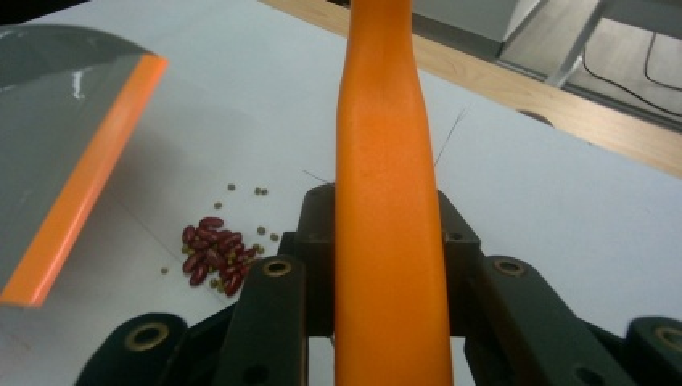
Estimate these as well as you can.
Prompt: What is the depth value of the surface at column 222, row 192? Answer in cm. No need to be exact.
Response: 26 cm

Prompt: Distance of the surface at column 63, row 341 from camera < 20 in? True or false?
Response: true

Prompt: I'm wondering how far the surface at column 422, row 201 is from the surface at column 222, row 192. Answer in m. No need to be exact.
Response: 0.21 m

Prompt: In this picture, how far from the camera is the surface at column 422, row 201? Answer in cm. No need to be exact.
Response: 8 cm

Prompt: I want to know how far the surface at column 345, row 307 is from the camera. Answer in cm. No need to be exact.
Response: 7 cm

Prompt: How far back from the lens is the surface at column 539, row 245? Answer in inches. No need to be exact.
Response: 9 in

